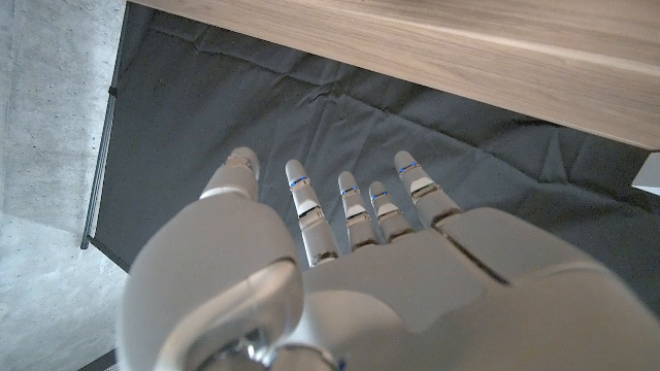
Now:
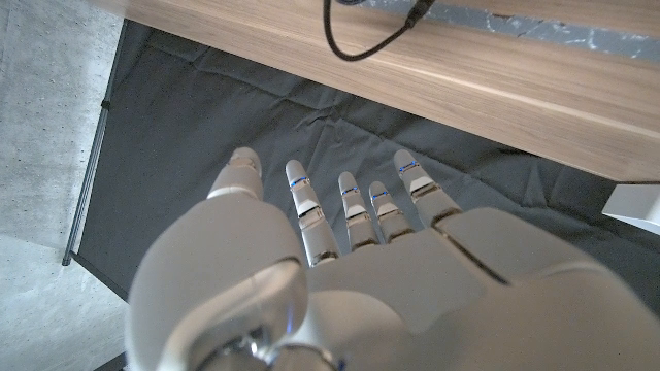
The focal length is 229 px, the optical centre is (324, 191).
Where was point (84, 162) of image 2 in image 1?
[95, 149]
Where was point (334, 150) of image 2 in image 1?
[337, 128]
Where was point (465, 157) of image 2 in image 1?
[477, 129]
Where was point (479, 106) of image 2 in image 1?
[491, 65]
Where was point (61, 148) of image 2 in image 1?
[73, 135]
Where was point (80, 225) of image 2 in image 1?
[95, 211]
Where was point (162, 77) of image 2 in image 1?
[165, 60]
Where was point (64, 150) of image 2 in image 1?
[76, 137]
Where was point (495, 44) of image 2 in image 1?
out of view
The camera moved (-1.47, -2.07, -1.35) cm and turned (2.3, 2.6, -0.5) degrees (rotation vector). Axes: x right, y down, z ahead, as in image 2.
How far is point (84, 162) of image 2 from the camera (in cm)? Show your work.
Match in image 1: (95, 149)
Lens distortion: small
Without the rotation = (95, 149) rotated by (-2.3, -2.6, 0.5) degrees = (75, 155)
Disparity in x = 75 − 84 = -9 px, too small to triangulate
Estimated depth ≈ 83.5 cm
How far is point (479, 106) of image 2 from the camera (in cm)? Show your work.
Match in image 1: (491, 65)
Lens distortion: small, but non-square pixels can throw off triangulation
Estimated depth ≈ 28.2 cm
